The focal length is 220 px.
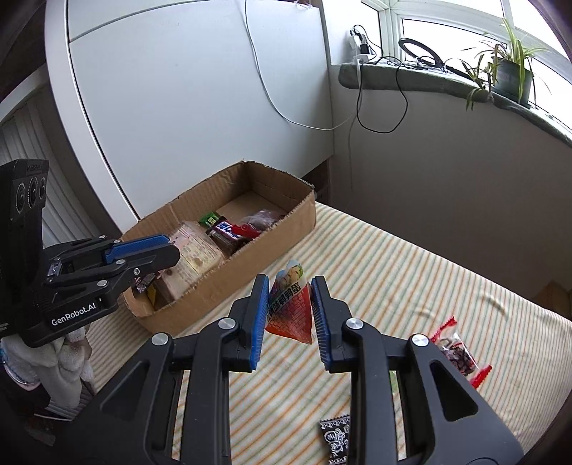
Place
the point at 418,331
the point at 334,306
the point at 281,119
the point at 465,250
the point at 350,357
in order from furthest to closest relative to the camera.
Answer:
the point at 465,250
the point at 281,119
the point at 418,331
the point at 334,306
the point at 350,357

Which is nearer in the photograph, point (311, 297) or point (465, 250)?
point (311, 297)

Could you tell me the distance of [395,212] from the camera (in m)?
0.68

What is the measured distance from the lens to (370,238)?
0.914 feet

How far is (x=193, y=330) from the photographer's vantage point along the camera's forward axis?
0.702ft

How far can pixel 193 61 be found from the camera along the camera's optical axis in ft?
0.92

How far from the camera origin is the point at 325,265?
10.23 inches

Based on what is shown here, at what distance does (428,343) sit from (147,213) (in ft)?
1.37

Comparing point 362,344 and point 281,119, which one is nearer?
point 362,344

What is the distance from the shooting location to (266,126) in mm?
477

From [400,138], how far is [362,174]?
193 millimetres

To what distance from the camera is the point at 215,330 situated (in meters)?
0.07

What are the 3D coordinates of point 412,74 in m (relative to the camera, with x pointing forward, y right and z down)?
(0.392, 0.317, -0.382)

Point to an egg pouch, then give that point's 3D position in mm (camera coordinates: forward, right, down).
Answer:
(290,307), at (104, 2, 40)

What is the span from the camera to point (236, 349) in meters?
0.07

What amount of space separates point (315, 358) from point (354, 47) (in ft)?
2.67

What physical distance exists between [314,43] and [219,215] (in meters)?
0.53

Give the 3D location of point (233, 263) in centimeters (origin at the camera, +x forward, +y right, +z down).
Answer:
(21.3, -5.3, 3.8)
